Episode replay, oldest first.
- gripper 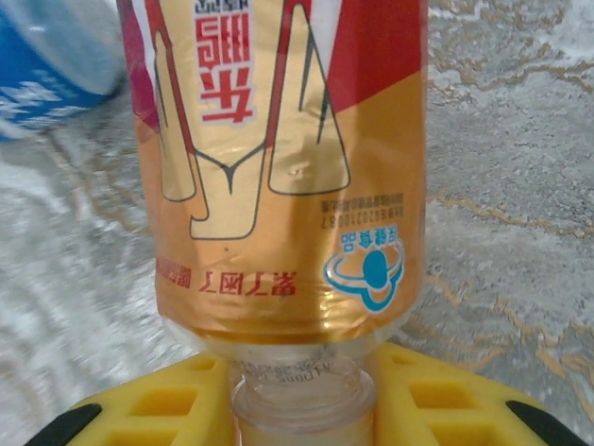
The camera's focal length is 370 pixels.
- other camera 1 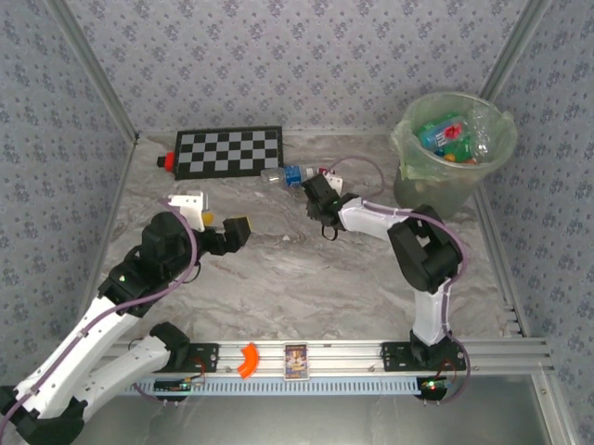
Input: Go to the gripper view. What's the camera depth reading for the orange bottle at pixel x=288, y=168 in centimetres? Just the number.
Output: 6.4
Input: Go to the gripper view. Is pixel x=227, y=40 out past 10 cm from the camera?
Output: No.
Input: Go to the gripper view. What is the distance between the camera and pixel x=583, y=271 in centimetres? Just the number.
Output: 11.3
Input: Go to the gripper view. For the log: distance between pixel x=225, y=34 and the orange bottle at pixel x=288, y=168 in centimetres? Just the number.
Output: 2.5
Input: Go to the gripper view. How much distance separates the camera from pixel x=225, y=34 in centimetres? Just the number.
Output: 6.2
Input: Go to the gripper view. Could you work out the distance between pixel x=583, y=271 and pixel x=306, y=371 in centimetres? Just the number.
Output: 9.8
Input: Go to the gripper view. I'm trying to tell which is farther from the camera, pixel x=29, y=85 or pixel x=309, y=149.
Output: pixel x=29, y=85
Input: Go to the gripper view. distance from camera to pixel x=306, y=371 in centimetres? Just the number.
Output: 7.0
